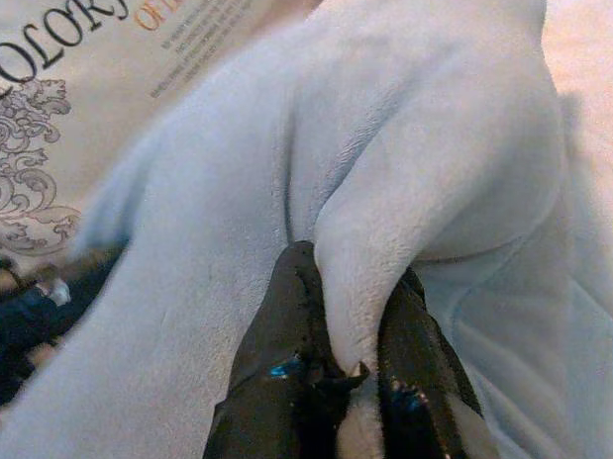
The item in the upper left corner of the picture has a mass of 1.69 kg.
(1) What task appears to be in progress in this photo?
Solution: Grasping or handling a soft cloth.
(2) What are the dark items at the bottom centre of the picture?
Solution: They are the black jaws of a gripper.
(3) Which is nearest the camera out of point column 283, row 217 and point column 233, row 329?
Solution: Point column 233, row 329
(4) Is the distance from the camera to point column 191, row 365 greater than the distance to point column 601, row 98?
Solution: No
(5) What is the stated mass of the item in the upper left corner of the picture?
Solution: 1.69 kg
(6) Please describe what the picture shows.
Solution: A black gripper pinches a fold of pale blue-grey cloth, with a light item bearing printed lettering and ornate patterns at the left and a pale surface at the right.
